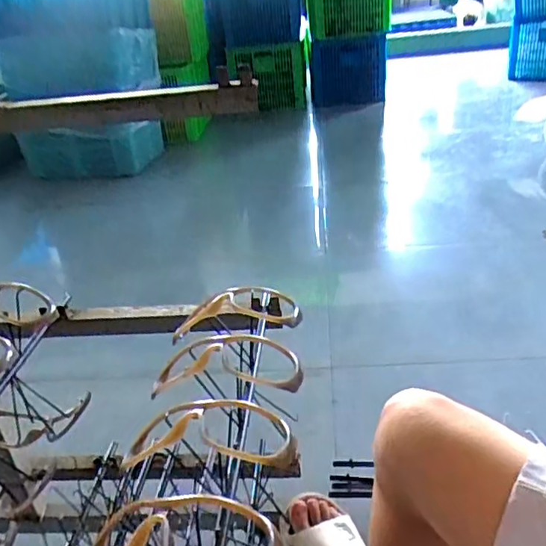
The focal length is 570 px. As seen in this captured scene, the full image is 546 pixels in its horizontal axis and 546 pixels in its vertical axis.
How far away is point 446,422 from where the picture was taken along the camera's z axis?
46.5 centimetres

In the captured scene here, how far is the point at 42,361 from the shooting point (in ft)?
3.719

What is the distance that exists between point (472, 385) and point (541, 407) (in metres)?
0.139

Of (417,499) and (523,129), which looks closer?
(417,499)

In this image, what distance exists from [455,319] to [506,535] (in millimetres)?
889

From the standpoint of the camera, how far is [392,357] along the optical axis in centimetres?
117.5

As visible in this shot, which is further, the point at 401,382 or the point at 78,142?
the point at 78,142

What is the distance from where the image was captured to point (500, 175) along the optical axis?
2189 millimetres

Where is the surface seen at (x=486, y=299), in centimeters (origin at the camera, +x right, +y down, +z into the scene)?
(51.4, 6.5, 136.7)

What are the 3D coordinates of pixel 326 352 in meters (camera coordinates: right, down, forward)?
(0.112, 0.168, 1.199)

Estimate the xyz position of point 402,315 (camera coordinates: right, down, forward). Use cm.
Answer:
(30.7, 10.1, 134.7)

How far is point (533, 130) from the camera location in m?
2.501

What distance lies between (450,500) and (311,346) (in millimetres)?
770

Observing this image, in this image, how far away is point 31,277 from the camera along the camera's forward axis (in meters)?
2.191

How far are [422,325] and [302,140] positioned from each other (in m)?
1.186

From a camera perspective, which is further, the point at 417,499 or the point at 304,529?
the point at 304,529

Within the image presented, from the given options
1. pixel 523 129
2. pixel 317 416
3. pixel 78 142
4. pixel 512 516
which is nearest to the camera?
pixel 512 516

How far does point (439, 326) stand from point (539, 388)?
0.235 meters

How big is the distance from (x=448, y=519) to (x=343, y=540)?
1.101 feet

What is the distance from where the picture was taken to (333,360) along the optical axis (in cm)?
117.1

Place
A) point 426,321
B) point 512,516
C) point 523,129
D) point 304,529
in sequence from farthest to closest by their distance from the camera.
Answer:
point 523,129
point 426,321
point 304,529
point 512,516

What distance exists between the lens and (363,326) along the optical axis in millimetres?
1343

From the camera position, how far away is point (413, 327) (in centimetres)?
128.6
